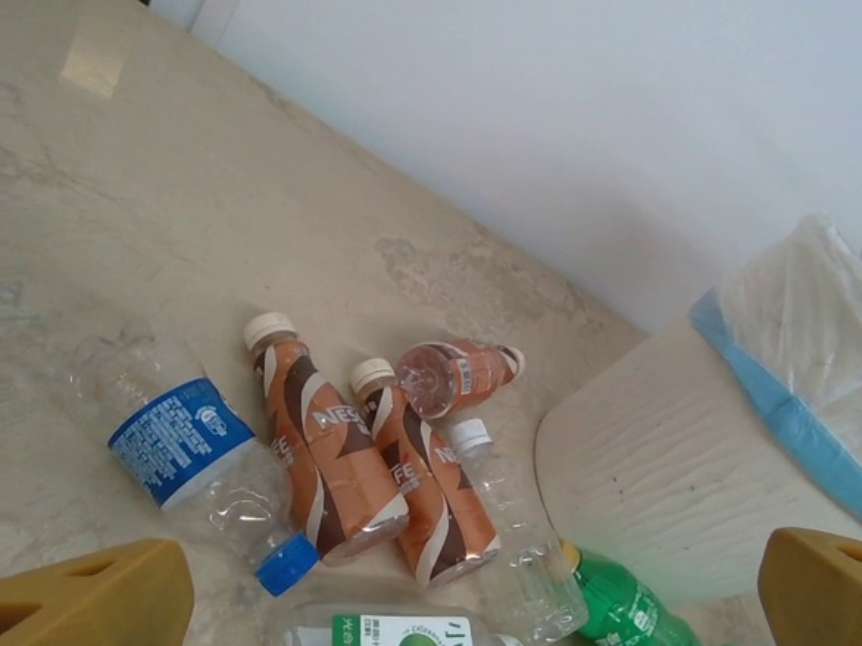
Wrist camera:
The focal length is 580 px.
<question>Scanning the image column by column from left to right, which do you reach first, the green bottle near (633, 629) or the brown bottle near (449, 537)?</question>
<answer>the brown bottle</answer>
<question>From the camera's spot, on which side of the green bottle near (633, 629) should I tell someone to look for the brown bottle near (449, 537), right or left?</question>
<answer>left</answer>
